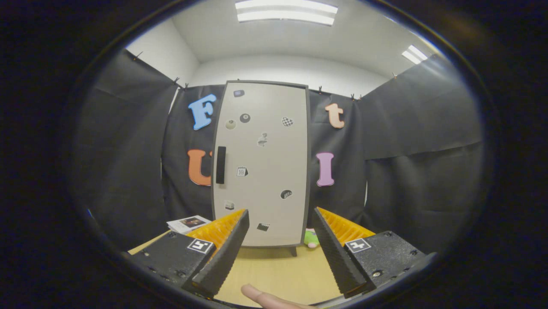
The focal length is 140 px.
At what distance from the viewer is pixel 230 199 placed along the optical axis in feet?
1.600

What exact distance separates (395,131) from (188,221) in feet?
5.183

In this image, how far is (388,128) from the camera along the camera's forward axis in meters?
0.862

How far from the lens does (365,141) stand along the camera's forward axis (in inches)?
46.14

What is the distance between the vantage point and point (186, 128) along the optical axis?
0.995 meters

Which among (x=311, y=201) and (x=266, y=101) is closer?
(x=266, y=101)

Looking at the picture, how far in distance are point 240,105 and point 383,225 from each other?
1378 mm

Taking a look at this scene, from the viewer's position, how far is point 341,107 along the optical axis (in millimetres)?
1229

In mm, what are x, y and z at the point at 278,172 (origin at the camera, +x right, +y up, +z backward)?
(-1, -52, -523)

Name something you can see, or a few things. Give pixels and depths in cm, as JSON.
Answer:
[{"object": "shoe cabinet", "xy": [260, 162], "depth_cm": 51.8}, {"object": "white booklet", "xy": [189, 223], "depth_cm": 57.9}, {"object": "dark vertical handle", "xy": [221, 165], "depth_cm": 48.8}]

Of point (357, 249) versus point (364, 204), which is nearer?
point (357, 249)

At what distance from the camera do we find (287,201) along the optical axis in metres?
0.516

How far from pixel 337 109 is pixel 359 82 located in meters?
1.020

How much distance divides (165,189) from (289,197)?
106.8 cm

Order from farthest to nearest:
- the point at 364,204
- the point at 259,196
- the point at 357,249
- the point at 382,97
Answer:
1. the point at 364,204
2. the point at 382,97
3. the point at 259,196
4. the point at 357,249

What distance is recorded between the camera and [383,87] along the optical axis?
83.7cm

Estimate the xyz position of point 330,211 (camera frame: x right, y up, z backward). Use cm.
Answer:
(45.4, -50.9, -108.7)

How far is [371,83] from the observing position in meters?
1.546
